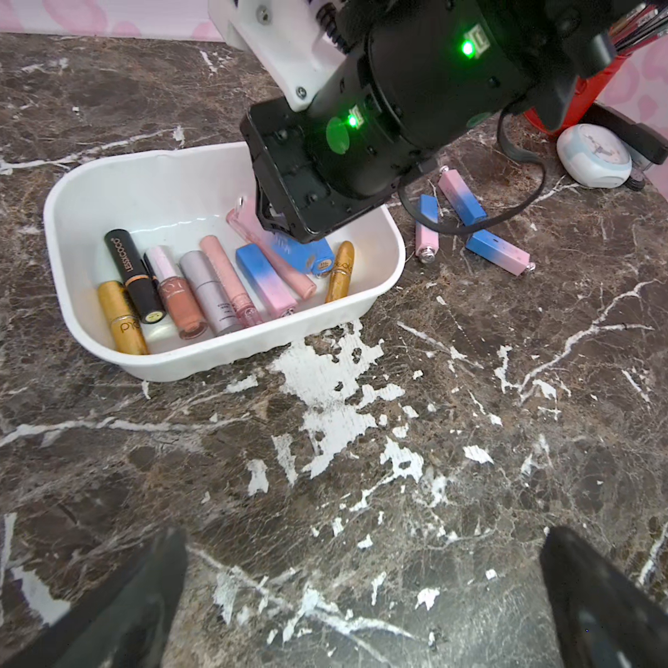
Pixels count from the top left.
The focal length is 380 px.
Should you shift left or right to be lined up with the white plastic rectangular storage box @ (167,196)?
left
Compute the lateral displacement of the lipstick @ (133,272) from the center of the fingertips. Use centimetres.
left 18.2
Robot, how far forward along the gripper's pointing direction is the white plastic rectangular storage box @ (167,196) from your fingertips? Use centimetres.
27.2
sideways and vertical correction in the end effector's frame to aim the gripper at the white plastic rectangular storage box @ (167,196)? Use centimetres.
left 17.0 and up 4.0
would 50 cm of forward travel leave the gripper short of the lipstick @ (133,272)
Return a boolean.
False
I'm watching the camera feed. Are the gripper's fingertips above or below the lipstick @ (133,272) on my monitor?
Below
